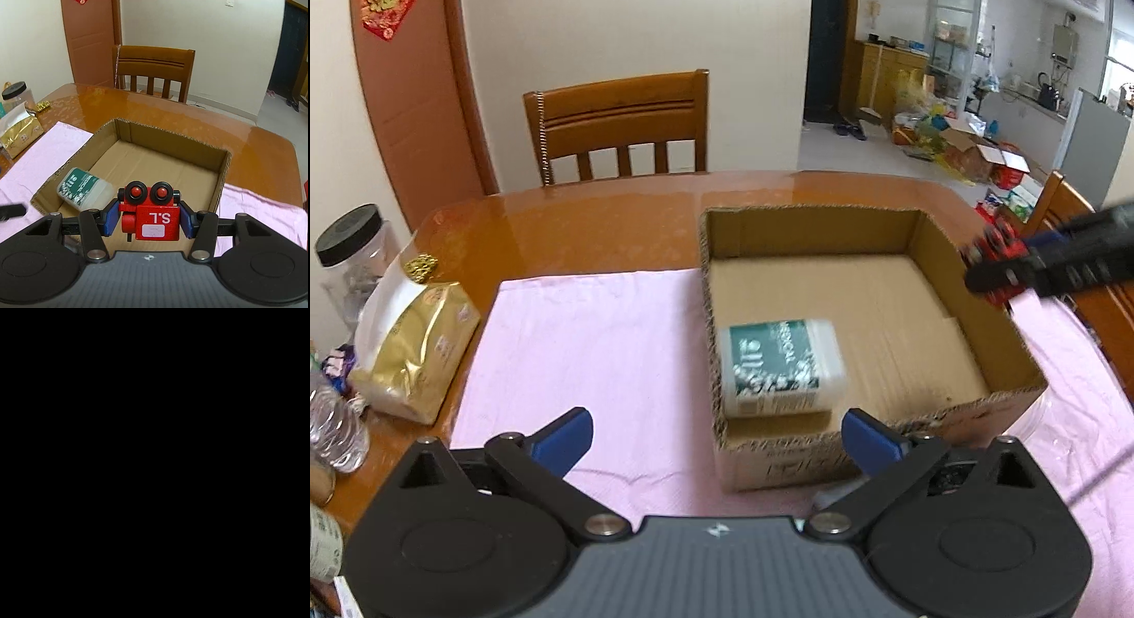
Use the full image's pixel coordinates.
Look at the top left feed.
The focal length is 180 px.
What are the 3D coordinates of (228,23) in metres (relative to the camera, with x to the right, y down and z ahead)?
(0.734, -1.292, 1.270)

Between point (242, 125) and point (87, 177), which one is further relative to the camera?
point (242, 125)

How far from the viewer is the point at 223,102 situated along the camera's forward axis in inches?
76.29

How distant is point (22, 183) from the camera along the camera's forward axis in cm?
32.6

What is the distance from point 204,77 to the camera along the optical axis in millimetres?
1836

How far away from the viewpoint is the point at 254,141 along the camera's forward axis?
17.33 inches

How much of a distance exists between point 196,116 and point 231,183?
245 mm

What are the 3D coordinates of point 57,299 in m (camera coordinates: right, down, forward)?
(-0.026, 0.039, 0.029)

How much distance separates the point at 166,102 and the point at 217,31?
148.4cm

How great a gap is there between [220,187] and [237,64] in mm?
1814

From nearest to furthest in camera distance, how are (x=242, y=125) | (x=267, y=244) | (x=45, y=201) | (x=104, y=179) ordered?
1. (x=267, y=244)
2. (x=45, y=201)
3. (x=104, y=179)
4. (x=242, y=125)

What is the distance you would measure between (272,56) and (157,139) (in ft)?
5.88

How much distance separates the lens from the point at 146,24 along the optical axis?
1610 millimetres

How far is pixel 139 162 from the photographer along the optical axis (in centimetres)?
35.9

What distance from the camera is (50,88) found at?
123.7cm

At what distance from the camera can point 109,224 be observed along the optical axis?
0.10 m

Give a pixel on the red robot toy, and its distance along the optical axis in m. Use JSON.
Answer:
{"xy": [152, 213], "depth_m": 0.119}

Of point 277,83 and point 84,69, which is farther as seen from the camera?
point 277,83
